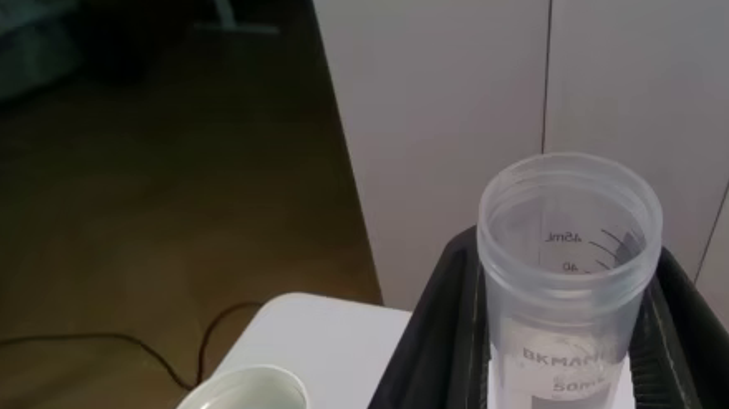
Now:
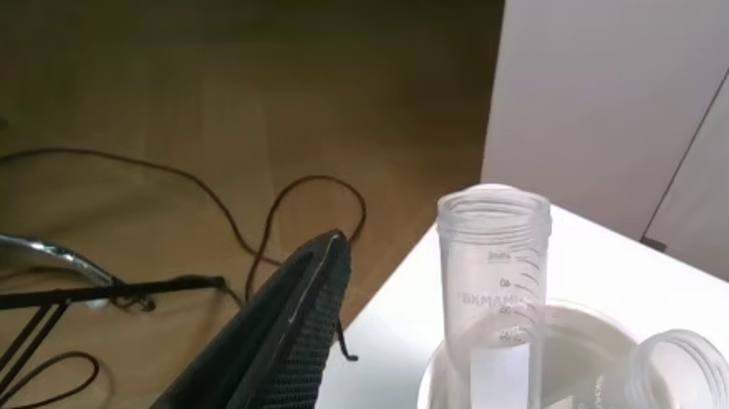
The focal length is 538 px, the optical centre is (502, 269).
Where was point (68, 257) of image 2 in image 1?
out of view
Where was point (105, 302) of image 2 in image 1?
out of view
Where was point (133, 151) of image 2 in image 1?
[64, 327]
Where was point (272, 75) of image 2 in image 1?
[183, 225]
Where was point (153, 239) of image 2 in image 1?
[95, 401]
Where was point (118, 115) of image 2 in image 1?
[44, 297]
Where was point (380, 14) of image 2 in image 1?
[272, 145]
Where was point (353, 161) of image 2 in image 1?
[269, 282]
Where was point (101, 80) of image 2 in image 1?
[23, 270]
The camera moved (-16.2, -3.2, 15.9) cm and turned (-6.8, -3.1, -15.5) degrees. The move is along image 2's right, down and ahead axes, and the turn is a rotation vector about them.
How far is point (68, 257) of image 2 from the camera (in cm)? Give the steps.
In image 1: out of view, so can't triangulate
Depth ≈ 101.1 cm
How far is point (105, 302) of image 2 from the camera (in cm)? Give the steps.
In image 1: out of view, so can't triangulate
Depth ≈ 104.0 cm
